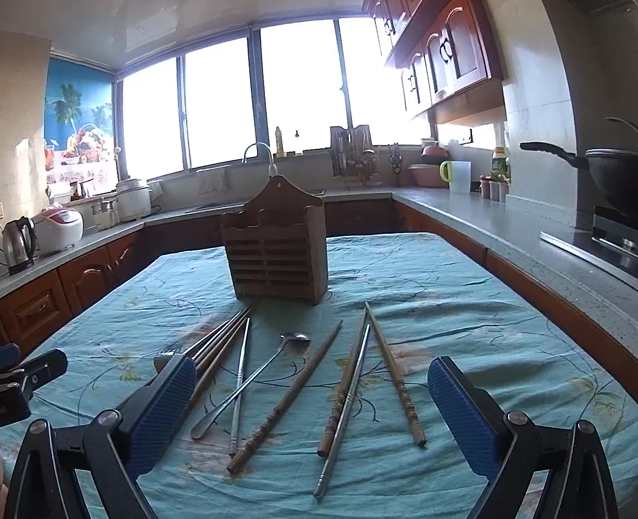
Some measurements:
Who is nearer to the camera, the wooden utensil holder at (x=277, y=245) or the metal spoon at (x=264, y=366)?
Of the wooden utensil holder at (x=277, y=245) and the metal spoon at (x=264, y=366), the lower depth value goes to the metal spoon.
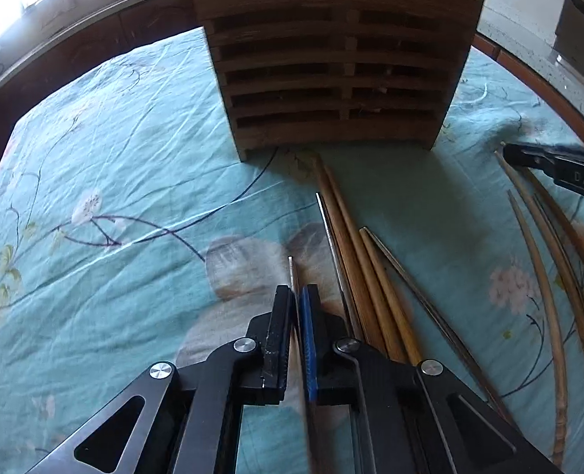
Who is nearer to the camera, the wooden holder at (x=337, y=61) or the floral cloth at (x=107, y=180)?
Of the wooden holder at (x=337, y=61) and the floral cloth at (x=107, y=180), the lower depth value goes to the wooden holder.
